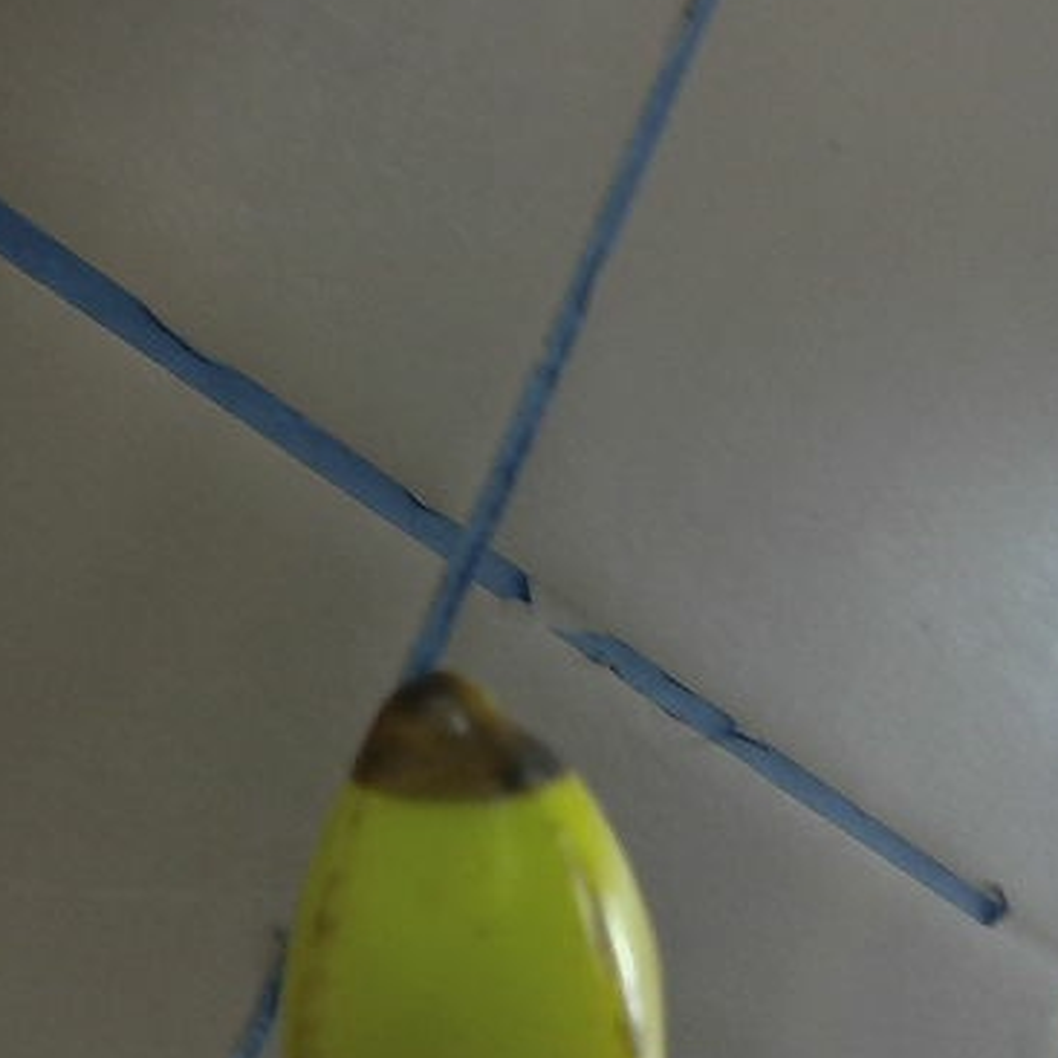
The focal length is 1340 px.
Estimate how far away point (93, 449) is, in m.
0.301
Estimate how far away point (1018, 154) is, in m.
0.502
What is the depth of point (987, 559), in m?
0.507
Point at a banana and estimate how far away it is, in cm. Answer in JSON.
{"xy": [475, 984], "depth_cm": 15.0}
